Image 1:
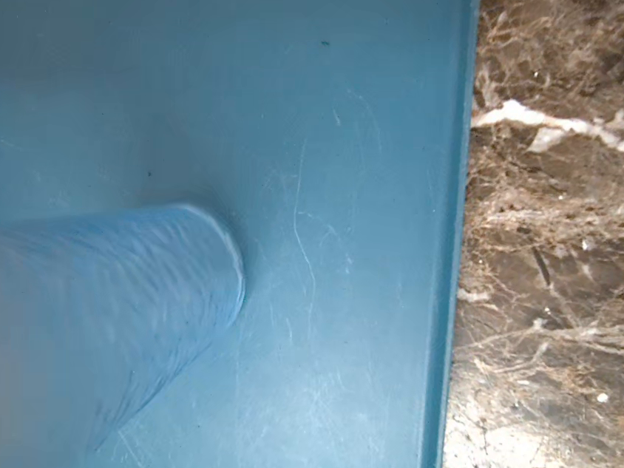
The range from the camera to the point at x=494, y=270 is 21.2 cm.
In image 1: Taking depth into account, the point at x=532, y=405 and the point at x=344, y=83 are 15.6 cm apart.
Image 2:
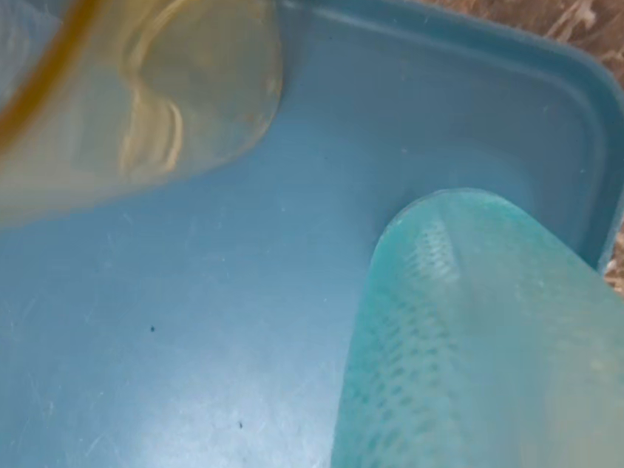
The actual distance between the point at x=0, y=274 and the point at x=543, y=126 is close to 20.6 cm.
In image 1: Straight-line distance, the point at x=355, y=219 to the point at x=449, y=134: 5.2 cm.
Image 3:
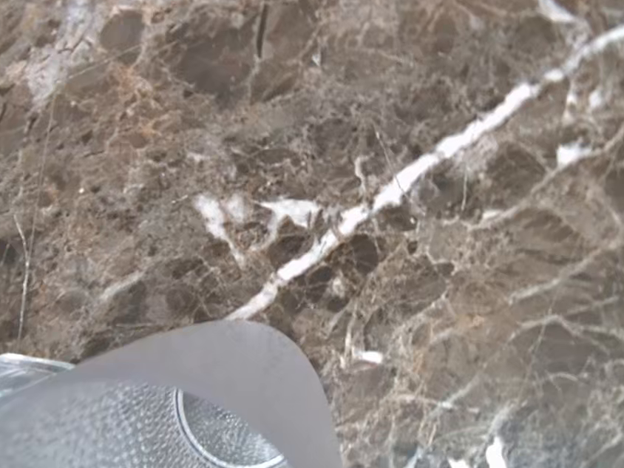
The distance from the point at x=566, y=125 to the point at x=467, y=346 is 7.9 cm.
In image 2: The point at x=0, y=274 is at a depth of 19.4 cm.
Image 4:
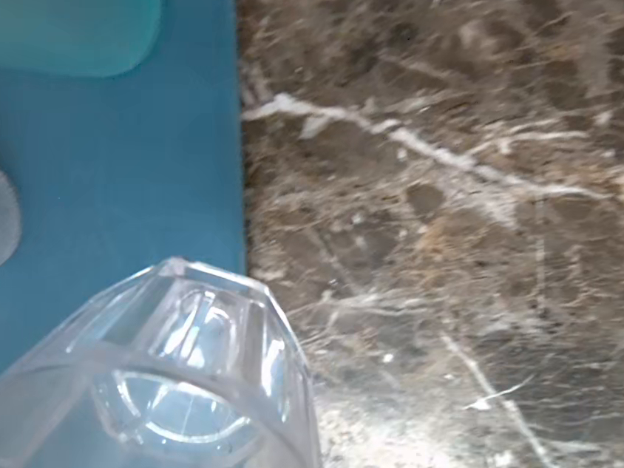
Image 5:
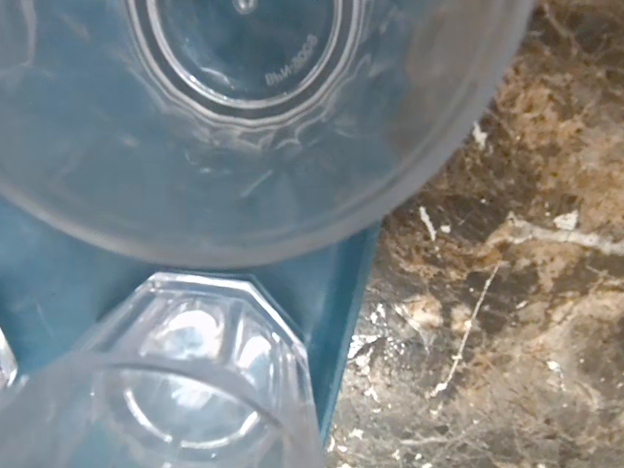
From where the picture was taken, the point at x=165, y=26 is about 12.6 cm away.
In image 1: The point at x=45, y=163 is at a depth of 26.7 cm.
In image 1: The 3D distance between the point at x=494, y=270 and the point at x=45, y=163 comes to 23.1 cm.
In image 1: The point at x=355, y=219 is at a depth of 22.1 cm.
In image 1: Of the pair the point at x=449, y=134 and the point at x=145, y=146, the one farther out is the point at x=145, y=146.
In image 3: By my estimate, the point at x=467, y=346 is 17.3 cm from the camera.
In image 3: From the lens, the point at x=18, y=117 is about 18.2 cm away.
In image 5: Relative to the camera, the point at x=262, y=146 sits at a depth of 13.4 cm.
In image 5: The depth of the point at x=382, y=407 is 16.2 cm.
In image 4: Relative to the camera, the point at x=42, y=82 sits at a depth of 24.4 cm.
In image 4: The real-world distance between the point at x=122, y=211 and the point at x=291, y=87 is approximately 9.8 cm.
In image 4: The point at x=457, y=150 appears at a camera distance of 21.4 cm.
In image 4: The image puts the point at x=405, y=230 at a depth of 22.2 cm.
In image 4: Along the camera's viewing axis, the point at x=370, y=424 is 23.6 cm out.
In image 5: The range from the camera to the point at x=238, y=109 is 13.2 cm.
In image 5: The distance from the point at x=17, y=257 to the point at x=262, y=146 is 7.5 cm.
